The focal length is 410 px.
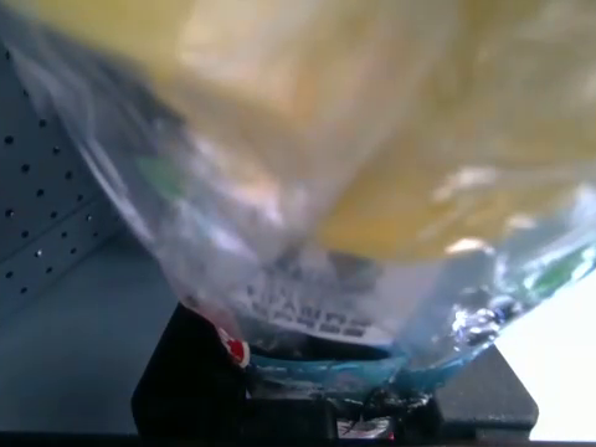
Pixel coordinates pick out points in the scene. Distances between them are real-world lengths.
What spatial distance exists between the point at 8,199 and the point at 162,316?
0.142 m

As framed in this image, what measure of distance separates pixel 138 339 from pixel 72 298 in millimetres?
72

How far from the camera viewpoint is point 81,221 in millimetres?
337

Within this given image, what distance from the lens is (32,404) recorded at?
0.282 meters

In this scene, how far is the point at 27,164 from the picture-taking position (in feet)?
0.891

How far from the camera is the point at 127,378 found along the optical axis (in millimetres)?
300

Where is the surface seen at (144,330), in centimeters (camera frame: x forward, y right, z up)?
(32.5, -12.4, -8.7)

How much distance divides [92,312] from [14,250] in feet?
0.254

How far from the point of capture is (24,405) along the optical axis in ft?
0.919

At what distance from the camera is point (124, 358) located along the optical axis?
0.309 m

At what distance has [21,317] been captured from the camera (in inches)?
12.65

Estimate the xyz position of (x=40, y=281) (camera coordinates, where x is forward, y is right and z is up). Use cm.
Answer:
(32.8, -21.4, -4.8)

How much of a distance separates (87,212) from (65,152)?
0.207ft

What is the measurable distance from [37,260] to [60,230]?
2.9 centimetres

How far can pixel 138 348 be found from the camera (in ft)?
1.033

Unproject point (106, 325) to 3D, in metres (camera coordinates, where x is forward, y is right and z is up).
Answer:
(0.324, -0.156, -0.083)

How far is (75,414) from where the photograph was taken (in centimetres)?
28.1

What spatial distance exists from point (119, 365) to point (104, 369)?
11 millimetres
